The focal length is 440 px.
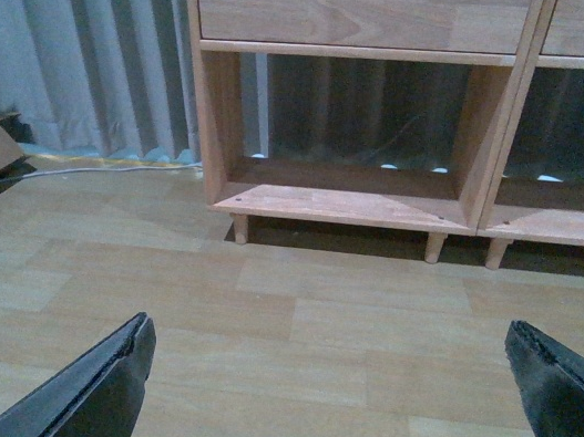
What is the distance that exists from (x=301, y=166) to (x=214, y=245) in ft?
1.01

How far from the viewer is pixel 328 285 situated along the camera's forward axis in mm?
953

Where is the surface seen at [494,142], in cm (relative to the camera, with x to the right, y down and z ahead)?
(38.5, -14.5, 84.6)

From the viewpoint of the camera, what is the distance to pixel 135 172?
1.41 m

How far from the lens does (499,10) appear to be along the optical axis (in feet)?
2.36

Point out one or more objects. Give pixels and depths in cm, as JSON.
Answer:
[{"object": "floor", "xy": [301, 413], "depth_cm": 69.4}]

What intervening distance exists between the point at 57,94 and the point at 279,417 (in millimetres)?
1044

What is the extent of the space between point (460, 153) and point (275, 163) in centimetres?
45.9

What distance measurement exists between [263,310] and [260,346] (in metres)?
0.09

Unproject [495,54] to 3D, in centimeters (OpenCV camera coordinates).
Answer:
(34.1, -27.4, 75.0)

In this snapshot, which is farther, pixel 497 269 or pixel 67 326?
pixel 497 269

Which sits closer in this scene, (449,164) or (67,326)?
(67,326)

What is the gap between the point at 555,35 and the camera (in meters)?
0.73

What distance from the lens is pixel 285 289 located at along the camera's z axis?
37.12 inches

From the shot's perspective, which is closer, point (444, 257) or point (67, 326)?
point (67, 326)

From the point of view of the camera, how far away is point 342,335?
0.83 m

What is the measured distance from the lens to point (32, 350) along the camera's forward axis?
783 millimetres

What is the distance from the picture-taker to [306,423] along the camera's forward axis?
2.226 feet
